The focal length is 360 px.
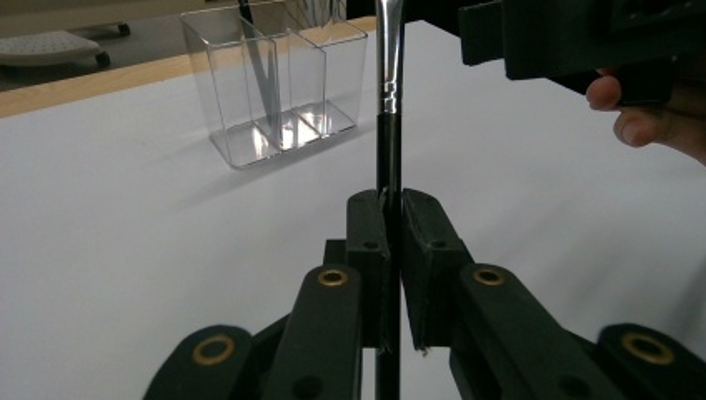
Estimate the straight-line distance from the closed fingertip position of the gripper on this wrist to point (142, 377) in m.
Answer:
0.15

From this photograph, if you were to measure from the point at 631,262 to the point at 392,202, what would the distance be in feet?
0.83

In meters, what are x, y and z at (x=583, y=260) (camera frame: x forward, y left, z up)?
(0.253, -0.162, -0.043)

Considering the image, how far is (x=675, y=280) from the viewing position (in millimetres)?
246

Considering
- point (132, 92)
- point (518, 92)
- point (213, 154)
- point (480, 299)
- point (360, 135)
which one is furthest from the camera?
point (518, 92)

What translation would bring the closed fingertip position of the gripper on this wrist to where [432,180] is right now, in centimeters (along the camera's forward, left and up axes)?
(18.8, -5.6, 2.4)

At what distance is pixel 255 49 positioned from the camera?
23.6 cm

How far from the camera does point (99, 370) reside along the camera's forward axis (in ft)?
0.59

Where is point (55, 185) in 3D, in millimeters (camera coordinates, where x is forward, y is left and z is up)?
(265, 220, 11)

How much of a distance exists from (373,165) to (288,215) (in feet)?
0.29

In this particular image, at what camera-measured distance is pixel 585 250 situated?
26.0cm

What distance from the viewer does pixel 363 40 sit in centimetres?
28.9

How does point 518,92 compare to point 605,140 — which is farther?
point 518,92

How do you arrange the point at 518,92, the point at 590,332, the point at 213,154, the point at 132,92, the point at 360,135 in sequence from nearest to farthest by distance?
the point at 590,332
the point at 213,154
the point at 360,135
the point at 132,92
the point at 518,92

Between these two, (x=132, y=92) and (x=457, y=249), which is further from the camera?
(x=132, y=92)

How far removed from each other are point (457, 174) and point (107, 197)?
27.3 centimetres

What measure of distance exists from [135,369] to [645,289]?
0.31 metres

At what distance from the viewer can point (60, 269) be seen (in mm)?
218

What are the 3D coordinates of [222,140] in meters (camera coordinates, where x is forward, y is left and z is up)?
(0.281, 0.102, 0.046)

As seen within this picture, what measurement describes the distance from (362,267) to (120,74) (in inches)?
18.43

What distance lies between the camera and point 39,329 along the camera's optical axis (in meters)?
0.19

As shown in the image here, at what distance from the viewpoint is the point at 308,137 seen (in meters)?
0.32

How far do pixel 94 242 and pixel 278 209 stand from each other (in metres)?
0.12

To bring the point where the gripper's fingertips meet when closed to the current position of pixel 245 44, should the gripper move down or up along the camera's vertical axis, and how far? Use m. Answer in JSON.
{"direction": "up", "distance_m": 0.107}

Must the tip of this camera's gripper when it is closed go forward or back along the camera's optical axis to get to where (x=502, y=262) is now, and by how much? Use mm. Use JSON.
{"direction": "forward", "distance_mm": 133}

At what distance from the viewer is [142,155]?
296 millimetres

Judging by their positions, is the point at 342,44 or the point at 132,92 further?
the point at 132,92
